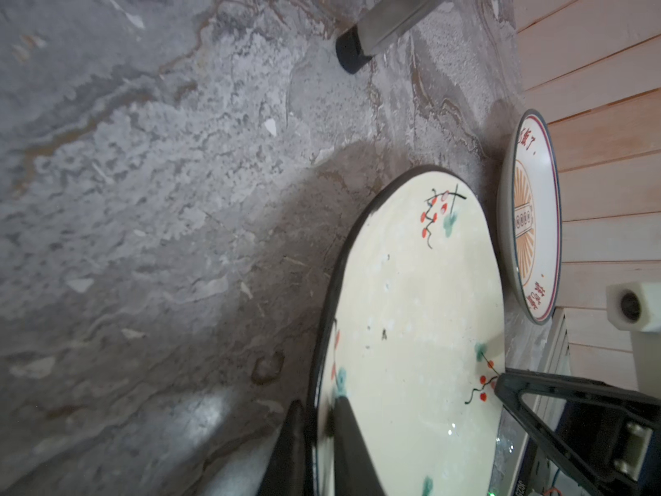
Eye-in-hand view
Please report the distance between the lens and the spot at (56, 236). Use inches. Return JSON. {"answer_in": 2.5}
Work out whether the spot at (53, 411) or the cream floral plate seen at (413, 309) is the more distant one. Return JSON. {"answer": "cream floral plate seen at (413, 309)"}
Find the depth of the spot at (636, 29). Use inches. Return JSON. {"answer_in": 12.2}
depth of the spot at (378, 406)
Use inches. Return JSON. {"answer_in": 5.1}
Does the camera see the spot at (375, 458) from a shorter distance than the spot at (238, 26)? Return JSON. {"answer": false}
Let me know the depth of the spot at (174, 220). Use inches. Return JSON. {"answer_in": 3.2}
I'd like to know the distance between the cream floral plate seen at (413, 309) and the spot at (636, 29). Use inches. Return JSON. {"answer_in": 16.0}
